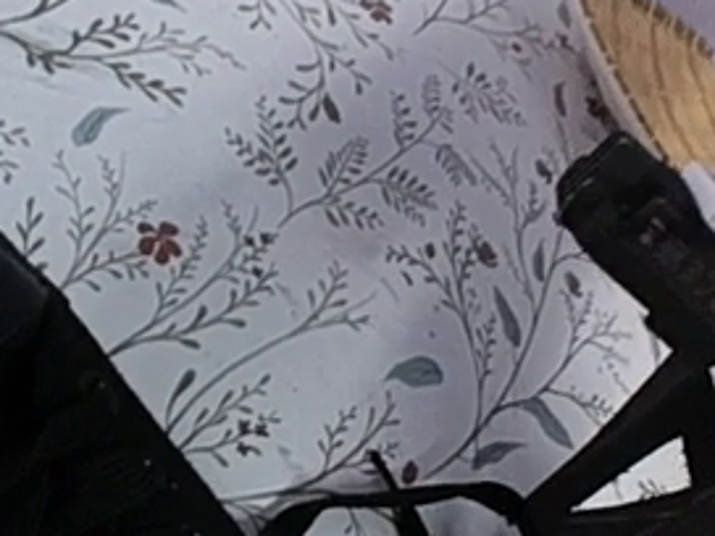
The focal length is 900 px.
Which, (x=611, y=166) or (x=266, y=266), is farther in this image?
(x=266, y=266)

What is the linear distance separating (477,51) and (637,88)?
153 mm

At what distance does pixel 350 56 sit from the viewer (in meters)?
0.342

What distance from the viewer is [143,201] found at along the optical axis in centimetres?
24.2

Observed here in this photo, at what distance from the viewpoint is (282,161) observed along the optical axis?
28.7 centimetres

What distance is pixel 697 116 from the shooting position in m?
0.547

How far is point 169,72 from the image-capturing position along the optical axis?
0.893 feet

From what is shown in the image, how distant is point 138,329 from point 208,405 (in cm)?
2.7

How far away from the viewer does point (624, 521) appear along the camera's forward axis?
262mm

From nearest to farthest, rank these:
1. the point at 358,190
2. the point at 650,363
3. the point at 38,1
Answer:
the point at 38,1
the point at 358,190
the point at 650,363

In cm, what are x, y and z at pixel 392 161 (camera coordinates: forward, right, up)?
(32.7, 1.3, 3.9)

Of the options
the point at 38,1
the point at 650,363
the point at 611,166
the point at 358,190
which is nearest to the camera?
the point at 611,166

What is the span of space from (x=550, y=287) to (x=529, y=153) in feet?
0.230

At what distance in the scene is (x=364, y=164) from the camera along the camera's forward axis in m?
0.315

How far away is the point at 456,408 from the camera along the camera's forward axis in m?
0.289

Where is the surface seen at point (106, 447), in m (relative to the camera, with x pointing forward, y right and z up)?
(0.147, -0.043, -0.031)

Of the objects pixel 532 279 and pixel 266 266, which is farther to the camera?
pixel 532 279

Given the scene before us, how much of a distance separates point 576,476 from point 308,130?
0.143 metres

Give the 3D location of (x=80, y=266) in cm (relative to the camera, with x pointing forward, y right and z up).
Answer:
(21.8, -7.0, 0.1)

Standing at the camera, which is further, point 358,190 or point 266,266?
point 358,190

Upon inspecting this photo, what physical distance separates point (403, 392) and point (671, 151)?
0.308 metres

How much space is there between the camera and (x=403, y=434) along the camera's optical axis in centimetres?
26.7

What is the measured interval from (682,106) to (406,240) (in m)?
0.313
